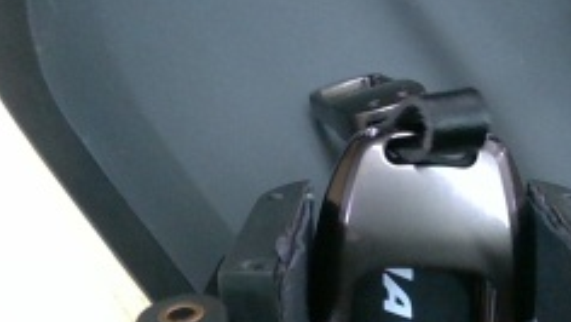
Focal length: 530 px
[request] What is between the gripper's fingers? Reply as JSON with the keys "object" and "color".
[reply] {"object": "shiny fob-like item with a strap loop", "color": "silver and black"}
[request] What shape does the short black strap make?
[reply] A curled loop
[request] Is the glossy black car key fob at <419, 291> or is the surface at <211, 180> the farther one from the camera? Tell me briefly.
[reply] I'd go with the surface at <211, 180>.
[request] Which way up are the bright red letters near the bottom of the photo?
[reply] The letters are white, not red, and turned sideways.
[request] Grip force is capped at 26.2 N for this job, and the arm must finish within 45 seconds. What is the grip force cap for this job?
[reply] 26.2 N
